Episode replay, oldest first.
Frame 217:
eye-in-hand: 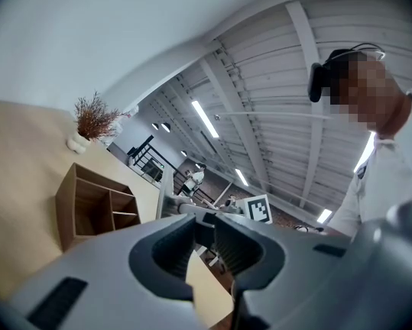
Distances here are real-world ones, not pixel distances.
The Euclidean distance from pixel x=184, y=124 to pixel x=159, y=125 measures 1.00m.
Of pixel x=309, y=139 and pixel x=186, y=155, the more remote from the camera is pixel x=186, y=155.
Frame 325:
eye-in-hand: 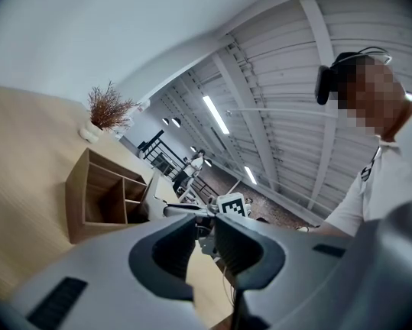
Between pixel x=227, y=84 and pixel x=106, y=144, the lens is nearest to pixel x=106, y=144.
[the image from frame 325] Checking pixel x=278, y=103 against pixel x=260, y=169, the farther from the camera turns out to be pixel x=260, y=169.
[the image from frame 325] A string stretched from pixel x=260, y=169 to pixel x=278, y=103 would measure 3.00m.
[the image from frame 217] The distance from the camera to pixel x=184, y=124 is 4.29m.
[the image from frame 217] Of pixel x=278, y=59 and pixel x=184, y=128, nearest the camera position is pixel x=278, y=59.
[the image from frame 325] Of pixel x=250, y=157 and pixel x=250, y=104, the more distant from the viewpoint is pixel x=250, y=157.
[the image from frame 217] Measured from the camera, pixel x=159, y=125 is 4.17m away.
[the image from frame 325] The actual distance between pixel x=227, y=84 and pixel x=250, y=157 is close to 3.07m.
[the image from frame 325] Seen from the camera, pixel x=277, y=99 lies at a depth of 1.70m.
